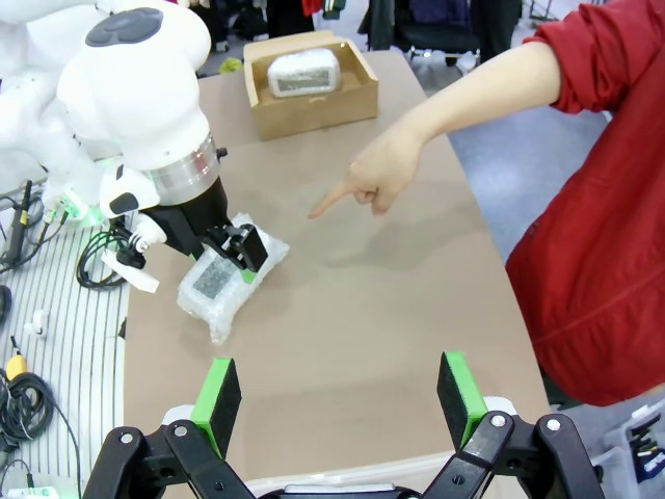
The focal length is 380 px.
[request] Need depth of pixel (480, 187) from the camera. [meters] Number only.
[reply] 1.787
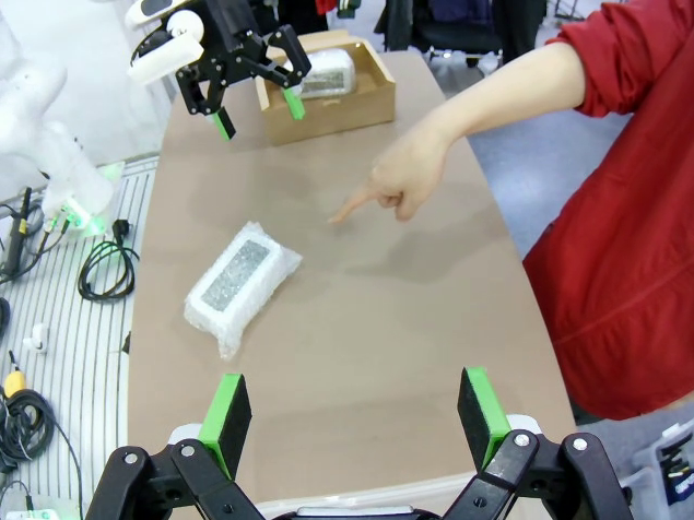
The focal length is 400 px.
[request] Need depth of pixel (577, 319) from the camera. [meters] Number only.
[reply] 0.518
